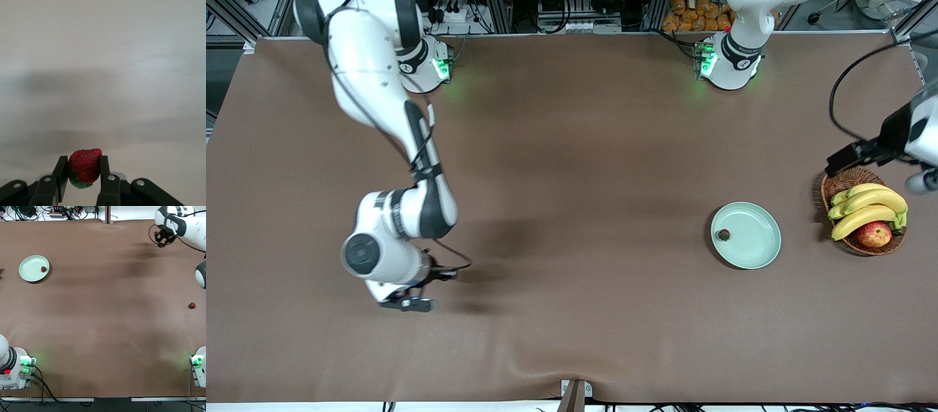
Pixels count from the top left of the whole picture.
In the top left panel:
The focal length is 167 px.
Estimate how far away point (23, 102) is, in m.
0.234
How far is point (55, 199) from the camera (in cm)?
10.5
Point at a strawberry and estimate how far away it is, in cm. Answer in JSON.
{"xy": [84, 167], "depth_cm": 14.1}
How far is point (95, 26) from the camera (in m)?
0.212
